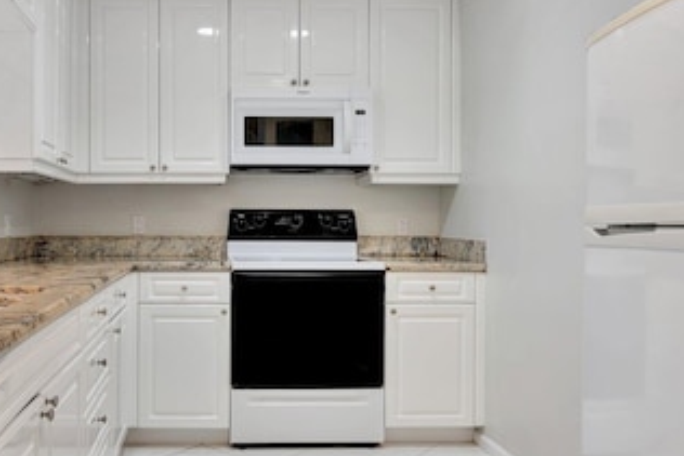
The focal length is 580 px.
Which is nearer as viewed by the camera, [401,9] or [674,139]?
[674,139]

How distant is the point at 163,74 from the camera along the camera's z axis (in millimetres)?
3020

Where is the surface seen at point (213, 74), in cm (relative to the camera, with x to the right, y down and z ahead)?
(-71, -83, 307)

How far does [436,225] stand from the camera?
366 centimetres

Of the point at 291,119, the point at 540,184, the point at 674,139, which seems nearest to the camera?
the point at 674,139

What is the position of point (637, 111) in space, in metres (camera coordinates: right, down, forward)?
(0.68, -0.28, 1.60)

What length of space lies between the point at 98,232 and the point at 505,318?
219cm

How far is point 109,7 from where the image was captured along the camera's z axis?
9.66ft

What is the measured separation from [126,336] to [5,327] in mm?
1719

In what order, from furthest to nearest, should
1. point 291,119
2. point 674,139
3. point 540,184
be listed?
point 291,119
point 540,184
point 674,139

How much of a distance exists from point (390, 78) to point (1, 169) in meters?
2.07

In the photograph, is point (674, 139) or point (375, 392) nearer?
point (674, 139)

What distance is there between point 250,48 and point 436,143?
1133 mm

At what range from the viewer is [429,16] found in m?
3.34

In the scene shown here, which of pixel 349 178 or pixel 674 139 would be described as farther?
pixel 349 178

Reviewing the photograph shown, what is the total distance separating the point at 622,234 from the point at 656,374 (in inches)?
13.6

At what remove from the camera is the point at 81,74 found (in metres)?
2.86

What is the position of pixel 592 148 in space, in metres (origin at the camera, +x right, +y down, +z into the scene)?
(0.65, -0.22, 1.79)

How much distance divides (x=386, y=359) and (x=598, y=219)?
150cm

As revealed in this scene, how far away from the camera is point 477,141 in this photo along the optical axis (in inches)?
124

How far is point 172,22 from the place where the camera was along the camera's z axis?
3023mm

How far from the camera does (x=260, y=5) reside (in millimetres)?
3115

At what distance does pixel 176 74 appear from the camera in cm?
303
